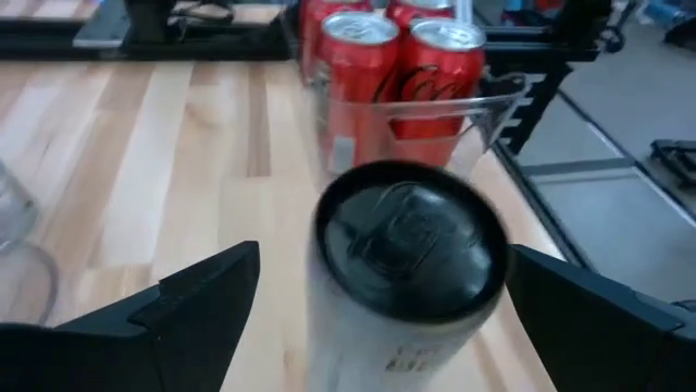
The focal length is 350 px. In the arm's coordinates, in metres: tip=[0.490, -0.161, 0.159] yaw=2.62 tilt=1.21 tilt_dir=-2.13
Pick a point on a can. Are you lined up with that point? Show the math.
Can: at (408, 256)
Spot straight below the gripper: (383, 260)
Offset right in the picture ≈ 0.005 m
Offset up in the picture ≈ -0.006 m
Picture right, in the arm's axes = (cos(yaw), sin(yaw)) = (cos(2.62), sin(2.62)) = (-0.867, 0.498)
Picture up, in the arm's axes = (-sin(yaw), cos(yaw)) = (-0.498, -0.867)
Move = offset right × picture right + offset up × picture up = 0.005 × (-0.867, 0.498) + (-0.006) × (-0.498, -0.867) = (-0.001, 0.008) m
Goal = tip + move = (0.490, -0.161) + (-0.001, 0.008) = (0.489, -0.153) m
Distance to move = √((-0.001)² + 0.008²) = 0.008 m
Lined up (within 0.02 m)? 0.008 < 0.02, so yes
